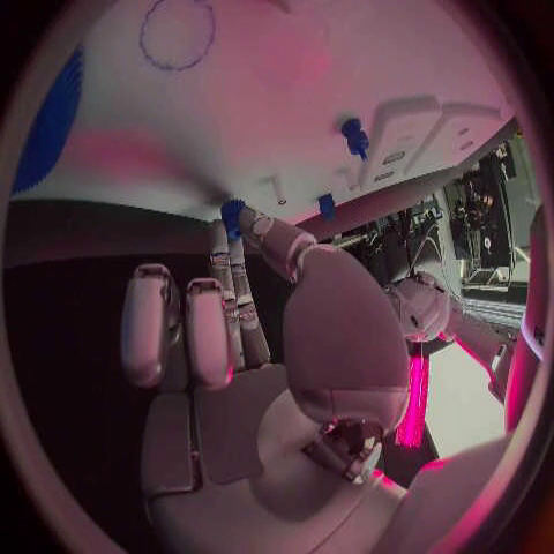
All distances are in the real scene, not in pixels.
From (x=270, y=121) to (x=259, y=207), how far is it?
0.097 meters

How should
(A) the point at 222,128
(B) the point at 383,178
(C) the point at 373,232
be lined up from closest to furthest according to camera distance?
(A) the point at 222,128, (B) the point at 383,178, (C) the point at 373,232

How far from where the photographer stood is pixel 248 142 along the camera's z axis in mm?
76

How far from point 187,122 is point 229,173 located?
0.047 metres

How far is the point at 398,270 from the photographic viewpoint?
3.816ft

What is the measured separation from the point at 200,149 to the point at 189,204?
0.052 meters

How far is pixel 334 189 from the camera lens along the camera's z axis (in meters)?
0.171

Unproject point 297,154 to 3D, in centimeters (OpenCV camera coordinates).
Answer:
(1.7, -7.1, 9.8)

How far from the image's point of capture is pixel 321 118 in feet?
0.229

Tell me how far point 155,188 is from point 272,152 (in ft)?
0.260

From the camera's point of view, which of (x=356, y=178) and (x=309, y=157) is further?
(x=356, y=178)

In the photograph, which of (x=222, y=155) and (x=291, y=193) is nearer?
(x=222, y=155)

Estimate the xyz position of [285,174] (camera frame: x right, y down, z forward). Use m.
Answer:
(0.010, -0.069, 0.119)

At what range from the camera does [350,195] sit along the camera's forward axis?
0.200 metres

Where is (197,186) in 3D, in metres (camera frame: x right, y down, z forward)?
(-0.053, -0.051, 0.095)

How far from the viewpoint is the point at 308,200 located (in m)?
0.184

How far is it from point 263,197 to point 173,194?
0.084 metres

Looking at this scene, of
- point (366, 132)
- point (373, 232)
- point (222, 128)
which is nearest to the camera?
point (222, 128)

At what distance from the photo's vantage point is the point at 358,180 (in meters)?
0.156

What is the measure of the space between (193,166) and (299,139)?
0.068m

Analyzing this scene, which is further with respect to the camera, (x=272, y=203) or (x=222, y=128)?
(x=272, y=203)

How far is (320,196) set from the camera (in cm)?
18.3

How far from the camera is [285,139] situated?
81 mm
